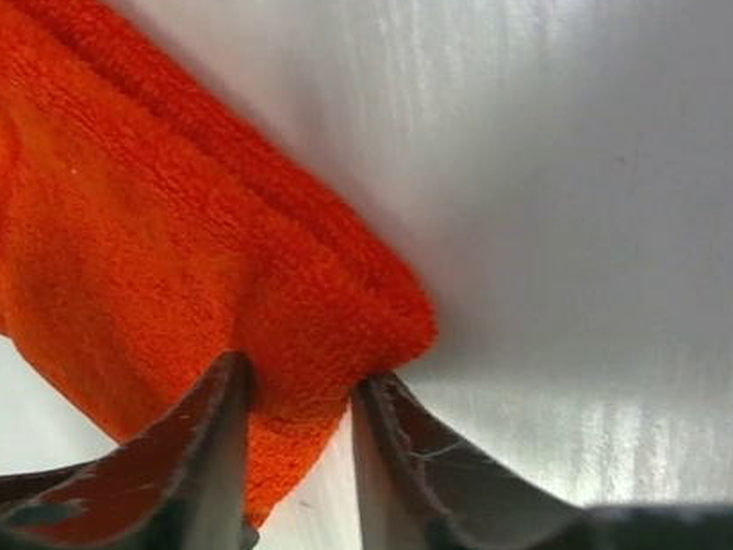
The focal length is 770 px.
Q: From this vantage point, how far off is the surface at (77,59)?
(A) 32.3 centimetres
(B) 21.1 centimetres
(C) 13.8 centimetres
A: (C)
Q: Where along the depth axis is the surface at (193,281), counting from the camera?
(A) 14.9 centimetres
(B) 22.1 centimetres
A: (A)
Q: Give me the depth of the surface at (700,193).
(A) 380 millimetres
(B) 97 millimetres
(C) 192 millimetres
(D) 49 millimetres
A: (B)
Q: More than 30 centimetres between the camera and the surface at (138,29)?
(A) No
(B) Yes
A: (A)
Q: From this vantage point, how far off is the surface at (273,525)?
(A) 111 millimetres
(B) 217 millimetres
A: (B)
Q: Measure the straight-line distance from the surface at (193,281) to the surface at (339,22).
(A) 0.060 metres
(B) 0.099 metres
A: (A)
